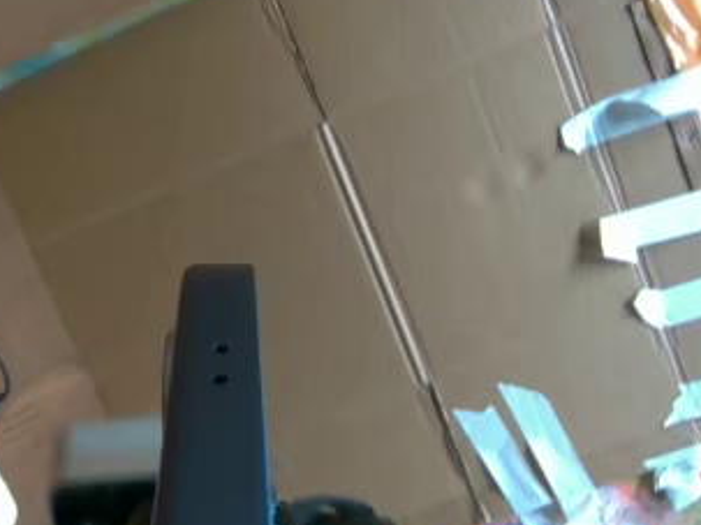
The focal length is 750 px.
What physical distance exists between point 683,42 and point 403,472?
648 mm

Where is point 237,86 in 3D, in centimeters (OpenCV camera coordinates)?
(-15.0, -22.9, 97.3)

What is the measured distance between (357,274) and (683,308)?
1.360 feet

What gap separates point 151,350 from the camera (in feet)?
3.37

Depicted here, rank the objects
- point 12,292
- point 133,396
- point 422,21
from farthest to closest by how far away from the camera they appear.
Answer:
point 133,396 → point 422,21 → point 12,292

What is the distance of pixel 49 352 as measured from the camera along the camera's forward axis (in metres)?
0.94

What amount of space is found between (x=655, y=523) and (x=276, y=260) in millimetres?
622

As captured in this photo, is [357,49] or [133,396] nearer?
[357,49]

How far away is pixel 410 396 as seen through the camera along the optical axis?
3.417ft

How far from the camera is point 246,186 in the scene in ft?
3.26

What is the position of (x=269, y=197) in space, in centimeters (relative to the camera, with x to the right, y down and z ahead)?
(-11.0, -8.6, 99.6)

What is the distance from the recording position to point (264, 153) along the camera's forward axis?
0.99 meters

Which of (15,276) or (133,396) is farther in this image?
(133,396)

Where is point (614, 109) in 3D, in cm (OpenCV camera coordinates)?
(31.9, -18.8, 99.3)

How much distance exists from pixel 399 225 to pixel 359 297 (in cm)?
10.8

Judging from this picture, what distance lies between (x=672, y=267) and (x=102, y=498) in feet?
3.13

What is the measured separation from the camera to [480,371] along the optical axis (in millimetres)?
1039

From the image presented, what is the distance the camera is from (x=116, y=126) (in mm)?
977

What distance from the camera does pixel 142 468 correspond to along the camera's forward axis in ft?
0.65

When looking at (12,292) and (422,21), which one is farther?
(422,21)

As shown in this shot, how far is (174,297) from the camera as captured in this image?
1.01 metres

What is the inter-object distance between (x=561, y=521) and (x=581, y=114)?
54.4cm

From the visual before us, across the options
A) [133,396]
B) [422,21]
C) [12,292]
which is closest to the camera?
[12,292]
